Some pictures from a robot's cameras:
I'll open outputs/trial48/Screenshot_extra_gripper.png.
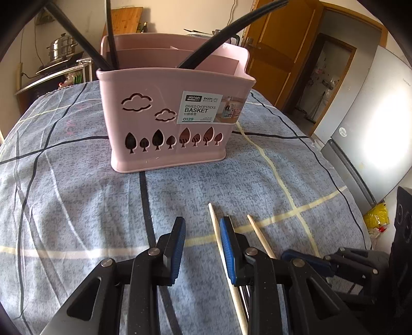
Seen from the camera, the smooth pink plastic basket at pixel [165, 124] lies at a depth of 5.4 inches.
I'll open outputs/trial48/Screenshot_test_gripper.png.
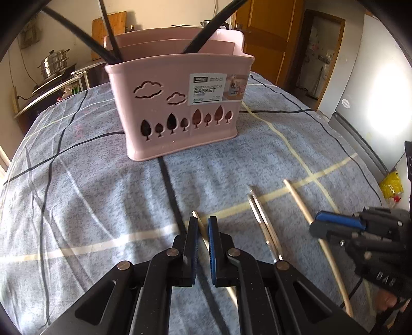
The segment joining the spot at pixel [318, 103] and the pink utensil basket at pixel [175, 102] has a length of 117.8 inches.
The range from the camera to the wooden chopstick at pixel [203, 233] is 4.8 inches.
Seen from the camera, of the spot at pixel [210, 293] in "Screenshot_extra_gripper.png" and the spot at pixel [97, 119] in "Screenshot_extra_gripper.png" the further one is the spot at pixel [97, 119] in "Screenshot_extra_gripper.png".
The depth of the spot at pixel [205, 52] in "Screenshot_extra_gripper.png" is 3.6 inches.
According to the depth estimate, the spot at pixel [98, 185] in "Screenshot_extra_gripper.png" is 5.3 inches from the camera.
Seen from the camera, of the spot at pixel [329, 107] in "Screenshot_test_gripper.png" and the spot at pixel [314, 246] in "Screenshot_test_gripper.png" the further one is the spot at pixel [329, 107] in "Screenshot_test_gripper.png".
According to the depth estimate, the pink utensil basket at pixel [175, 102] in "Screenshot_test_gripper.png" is 5.4 inches from the camera.
